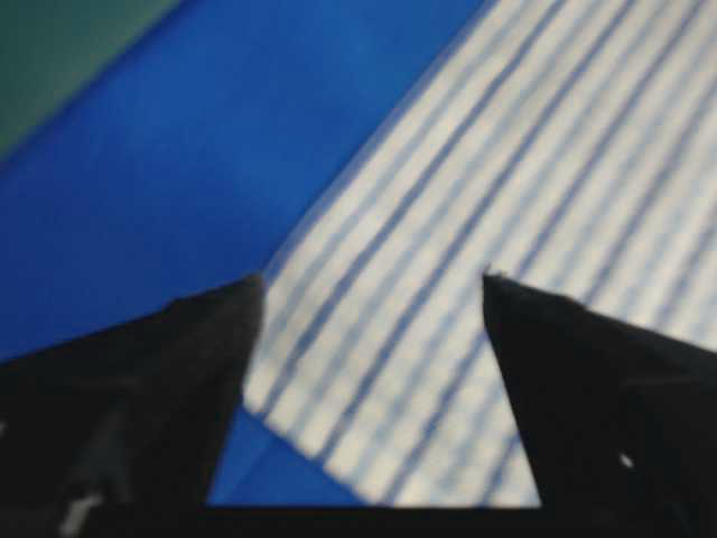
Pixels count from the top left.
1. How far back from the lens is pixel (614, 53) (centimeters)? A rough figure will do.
33
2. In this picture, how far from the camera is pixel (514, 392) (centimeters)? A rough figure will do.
15
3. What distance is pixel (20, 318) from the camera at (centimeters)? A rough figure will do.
29
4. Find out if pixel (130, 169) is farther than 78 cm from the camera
no
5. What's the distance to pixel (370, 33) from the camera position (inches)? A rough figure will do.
13
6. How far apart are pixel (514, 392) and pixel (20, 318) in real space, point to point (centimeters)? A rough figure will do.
22
